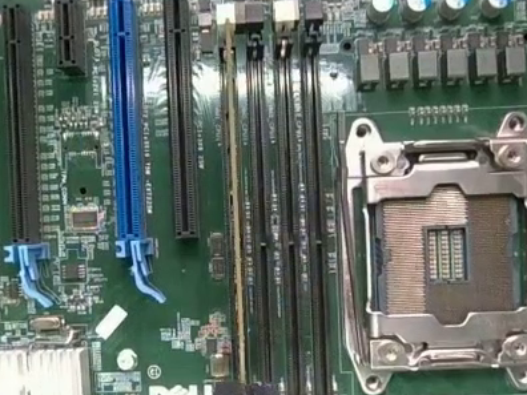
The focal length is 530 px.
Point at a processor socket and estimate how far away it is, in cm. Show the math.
Location: (445, 249)
Endpoints: (443, 142), (452, 369)
Size in the image = sqrt((452 - 443)**2 + (369 - 142)**2) = 227 px
True size ~ 8.4 cm
Depth = focal length * true size / size in the image = 530 * 8.4 / 227 = 19.6 cm
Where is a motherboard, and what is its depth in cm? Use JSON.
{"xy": [246, 162], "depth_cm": 19.8}
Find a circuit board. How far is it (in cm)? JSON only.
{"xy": [157, 355], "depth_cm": 20.1}
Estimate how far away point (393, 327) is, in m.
0.193
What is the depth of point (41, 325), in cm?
20.3
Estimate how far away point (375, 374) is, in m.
0.196
